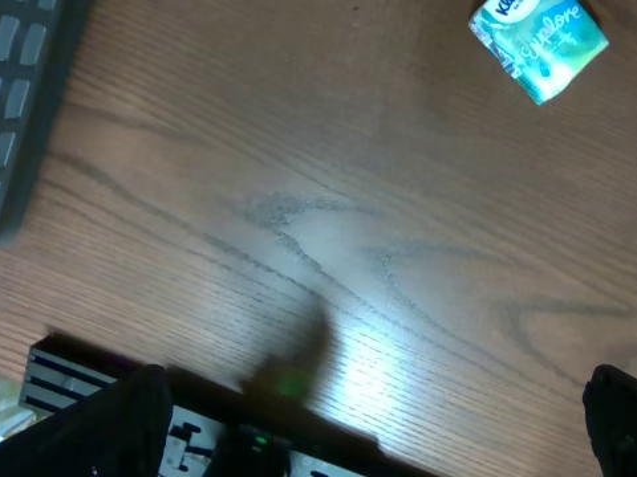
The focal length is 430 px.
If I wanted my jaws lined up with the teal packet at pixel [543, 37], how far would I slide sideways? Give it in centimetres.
10.7 cm right

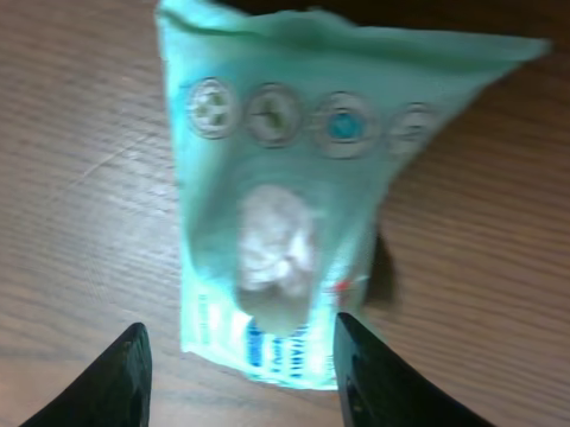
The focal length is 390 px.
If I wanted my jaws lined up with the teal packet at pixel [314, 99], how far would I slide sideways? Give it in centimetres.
1.9 cm right

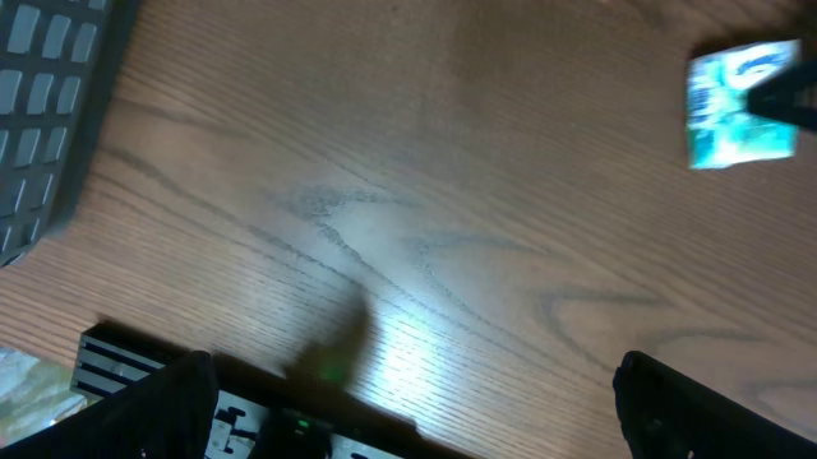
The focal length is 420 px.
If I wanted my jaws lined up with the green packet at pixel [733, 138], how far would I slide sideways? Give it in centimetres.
22.4 cm right

